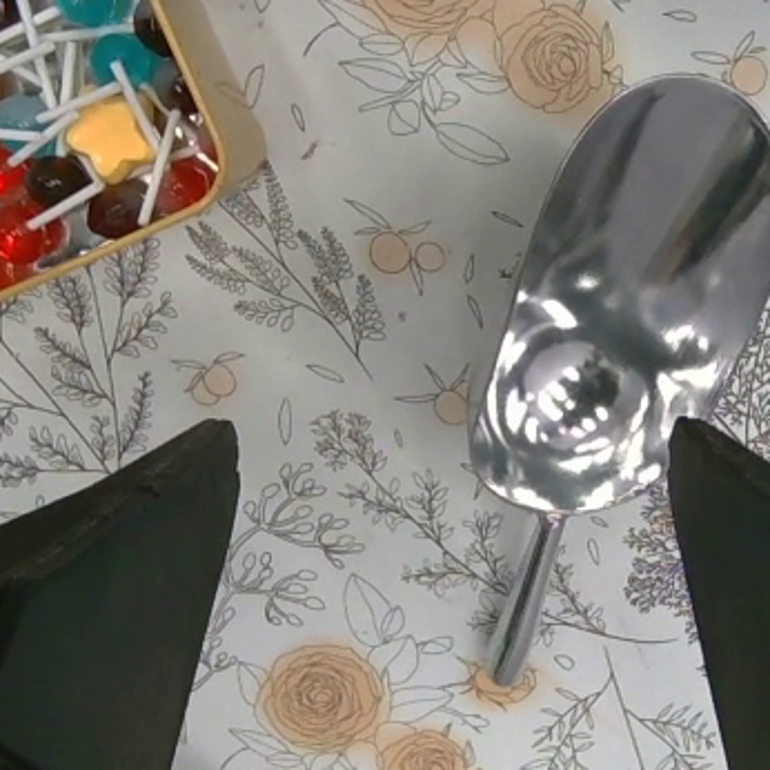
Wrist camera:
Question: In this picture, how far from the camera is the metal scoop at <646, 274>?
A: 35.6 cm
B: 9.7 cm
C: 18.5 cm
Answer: C

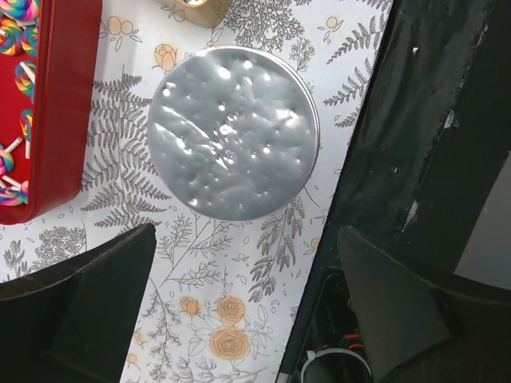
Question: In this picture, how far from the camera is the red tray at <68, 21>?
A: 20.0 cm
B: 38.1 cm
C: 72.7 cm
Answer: A

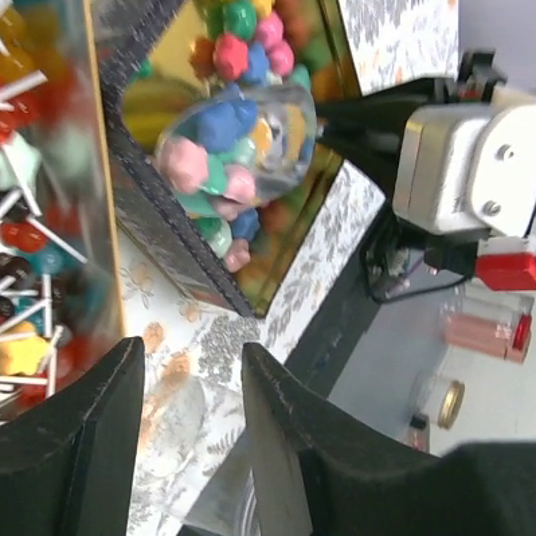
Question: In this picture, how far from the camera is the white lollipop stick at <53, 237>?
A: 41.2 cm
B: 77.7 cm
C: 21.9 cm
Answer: C

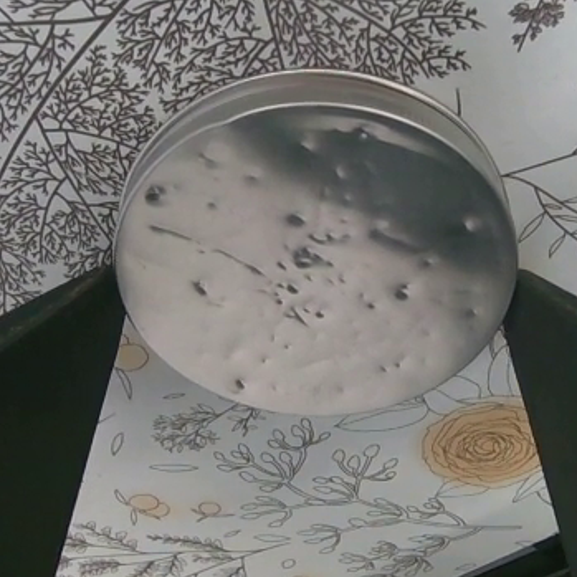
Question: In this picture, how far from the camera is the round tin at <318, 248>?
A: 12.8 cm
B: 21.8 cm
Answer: A

